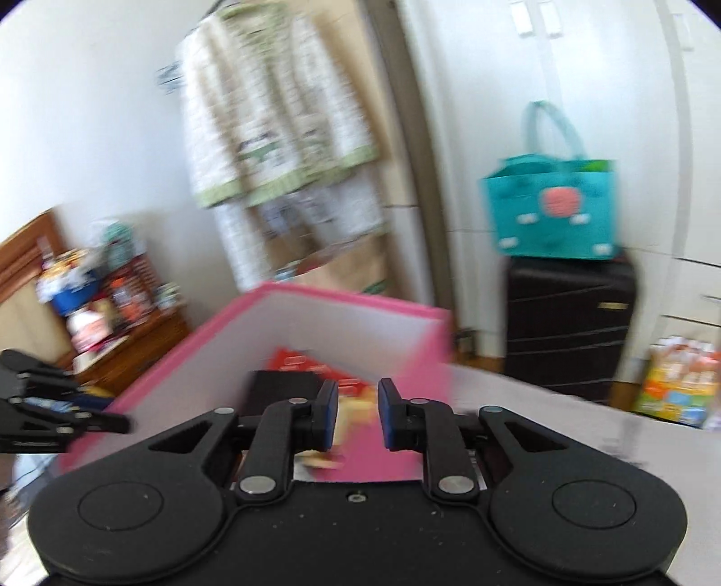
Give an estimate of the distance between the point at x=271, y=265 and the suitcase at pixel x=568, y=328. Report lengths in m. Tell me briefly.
roughly 0.887 m
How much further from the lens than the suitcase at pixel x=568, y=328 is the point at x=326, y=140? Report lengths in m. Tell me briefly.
The gap is 0.285 m.
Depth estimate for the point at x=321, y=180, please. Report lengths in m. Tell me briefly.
Maybe 1.004 m.
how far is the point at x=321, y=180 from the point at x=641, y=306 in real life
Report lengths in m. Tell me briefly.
About 1.069 m apart.
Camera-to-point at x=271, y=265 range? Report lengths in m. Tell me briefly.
The camera is 1.063 m from the point at x=271, y=265.
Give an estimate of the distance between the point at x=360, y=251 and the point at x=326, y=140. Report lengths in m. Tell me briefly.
Roughly 0.408 m in a straight line.
